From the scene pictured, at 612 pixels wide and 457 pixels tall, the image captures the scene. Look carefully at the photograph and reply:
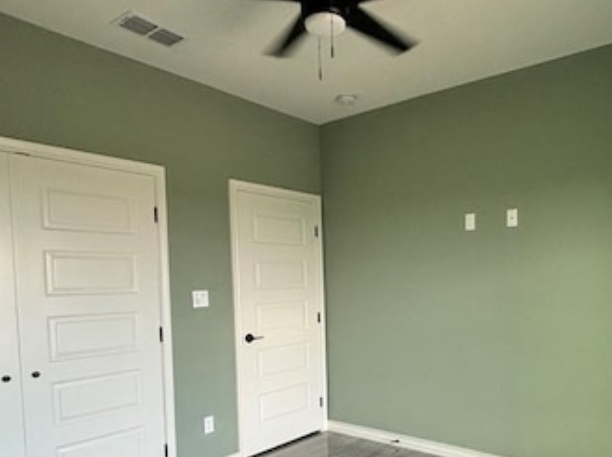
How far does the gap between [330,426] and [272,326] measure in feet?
3.77

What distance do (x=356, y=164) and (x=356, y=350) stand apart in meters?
1.60

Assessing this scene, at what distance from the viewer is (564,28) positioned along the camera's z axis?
2.60 metres

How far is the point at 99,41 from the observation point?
10.3 feet

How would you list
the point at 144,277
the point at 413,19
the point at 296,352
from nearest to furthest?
the point at 413,19
the point at 144,277
the point at 296,352

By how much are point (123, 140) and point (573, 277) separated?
2933mm

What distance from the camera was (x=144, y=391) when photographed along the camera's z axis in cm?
304

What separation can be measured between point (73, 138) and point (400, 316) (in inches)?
96.2

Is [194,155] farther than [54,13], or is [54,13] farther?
[194,155]

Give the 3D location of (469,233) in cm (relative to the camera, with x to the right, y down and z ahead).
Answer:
(121, 5, 324)

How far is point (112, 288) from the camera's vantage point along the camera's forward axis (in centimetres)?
302

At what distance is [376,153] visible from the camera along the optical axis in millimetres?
3919

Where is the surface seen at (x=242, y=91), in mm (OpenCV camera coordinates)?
(-403, -945, 3743)

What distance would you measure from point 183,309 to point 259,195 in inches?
42.5

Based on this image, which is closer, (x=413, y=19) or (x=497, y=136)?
(x=413, y=19)

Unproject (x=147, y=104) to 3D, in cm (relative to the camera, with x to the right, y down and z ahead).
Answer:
(-95, -73, 334)

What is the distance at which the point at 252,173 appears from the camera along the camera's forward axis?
3.83m

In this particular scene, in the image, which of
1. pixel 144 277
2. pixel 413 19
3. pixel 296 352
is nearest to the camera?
pixel 413 19

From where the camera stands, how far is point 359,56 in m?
3.07

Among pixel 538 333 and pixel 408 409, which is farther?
pixel 408 409

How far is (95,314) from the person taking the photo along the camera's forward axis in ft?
9.63

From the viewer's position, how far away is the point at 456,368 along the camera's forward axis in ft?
10.5

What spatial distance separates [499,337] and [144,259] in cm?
242
